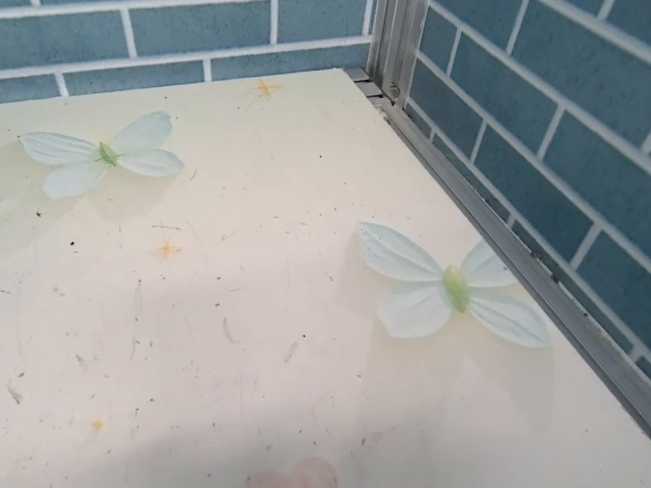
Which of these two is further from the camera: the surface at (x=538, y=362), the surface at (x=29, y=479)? the surface at (x=538, y=362)
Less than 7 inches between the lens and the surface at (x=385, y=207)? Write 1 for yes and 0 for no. 0
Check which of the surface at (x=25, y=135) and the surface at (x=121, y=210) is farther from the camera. the surface at (x=25, y=135)
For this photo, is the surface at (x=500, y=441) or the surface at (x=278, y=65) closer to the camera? the surface at (x=500, y=441)
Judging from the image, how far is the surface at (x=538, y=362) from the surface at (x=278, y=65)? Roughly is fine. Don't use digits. thirteen inches
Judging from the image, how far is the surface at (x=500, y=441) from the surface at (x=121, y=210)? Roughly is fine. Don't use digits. nine inches
